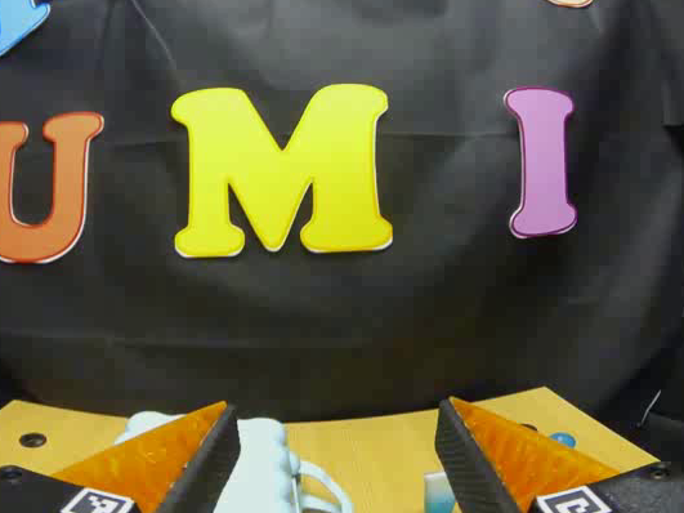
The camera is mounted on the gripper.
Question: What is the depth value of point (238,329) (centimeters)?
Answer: 59.1 centimetres

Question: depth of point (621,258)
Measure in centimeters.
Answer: 62.7 centimetres

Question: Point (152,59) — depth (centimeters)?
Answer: 54.3 centimetres

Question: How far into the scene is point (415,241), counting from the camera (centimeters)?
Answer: 59.6 centimetres

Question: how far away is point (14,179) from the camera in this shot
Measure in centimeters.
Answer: 53.5 centimetres

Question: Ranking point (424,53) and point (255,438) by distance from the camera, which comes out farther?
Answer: point (424,53)

